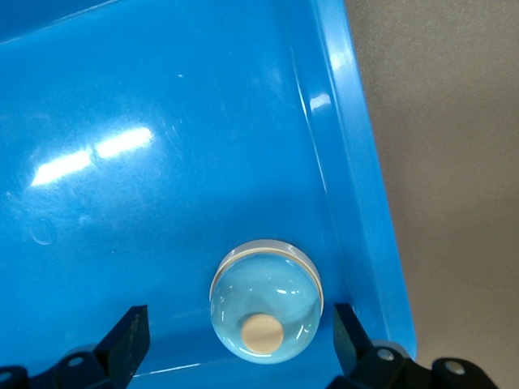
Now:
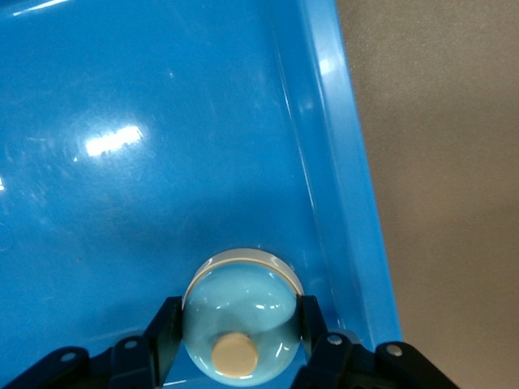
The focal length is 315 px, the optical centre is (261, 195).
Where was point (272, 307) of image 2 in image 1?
[293, 292]
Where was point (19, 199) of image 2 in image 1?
[60, 198]
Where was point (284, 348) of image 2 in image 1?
[304, 330]
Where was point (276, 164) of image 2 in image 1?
[294, 161]
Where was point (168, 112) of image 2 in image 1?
[194, 115]
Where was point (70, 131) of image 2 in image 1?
[105, 135]
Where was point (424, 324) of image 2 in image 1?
[432, 307]
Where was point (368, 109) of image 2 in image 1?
[377, 109]
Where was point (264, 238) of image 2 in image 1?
[283, 229]
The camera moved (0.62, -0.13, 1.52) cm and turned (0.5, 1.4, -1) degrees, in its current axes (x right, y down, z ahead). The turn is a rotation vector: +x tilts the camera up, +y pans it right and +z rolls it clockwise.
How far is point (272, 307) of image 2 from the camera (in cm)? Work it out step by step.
In image 1: (293, 292)
Lens distortion: small
With the camera's turn undone = (293, 292) rotated by (-0.5, -1.4, 1) degrees = (284, 295)
Disparity in x = 284 − 272 = 12 px
Pixels from centre = 284 − 261 = 23 px
Depth = (focal length × move right − pixels from centre × move ahead) ÷ disparity = (315 × 0.62 − 23 × 1.52) ÷ 12 = (195.3 − 34.96) ÷ 12 = 160.34 ÷ 12 = 13.4 cm
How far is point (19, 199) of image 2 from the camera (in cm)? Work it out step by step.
In image 1: (60, 198)
Lens distortion: small
With the camera's turn undone = (60, 198) rotated by (-0.5, -1.4, 1) degrees = (49, 197)
Disparity in x = 49 − 19 = 30 px
Pixels from centre = 49 − 261 = -212 px
Depth = (focal length × move right − pixels from centre × move ahead) ÷ disparity = (315 × 0.62 − (-212) × 1.52) ÷ 30 = (195.3 − (-322.24)) ÷ 30 = 517.54 ÷ 30 = 17.3 cm
